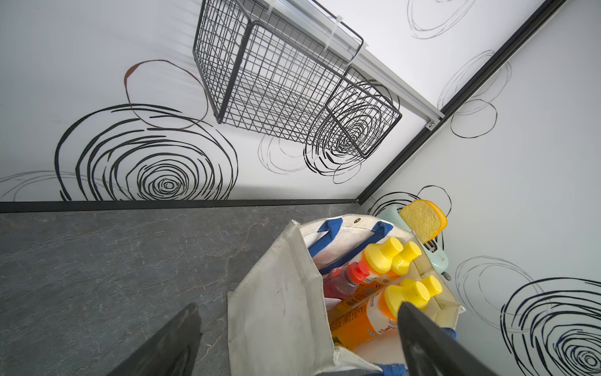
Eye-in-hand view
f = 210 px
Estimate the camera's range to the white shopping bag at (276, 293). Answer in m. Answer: That's 0.279 m.
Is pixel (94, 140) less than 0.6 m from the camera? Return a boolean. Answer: true
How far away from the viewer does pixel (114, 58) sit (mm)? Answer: Somewhere near 291 mm.
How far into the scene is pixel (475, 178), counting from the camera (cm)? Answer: Estimated at 67.2 cm.
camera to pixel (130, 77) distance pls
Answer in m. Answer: Somewhere near 0.314 m.
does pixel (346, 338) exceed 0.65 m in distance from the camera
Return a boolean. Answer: false
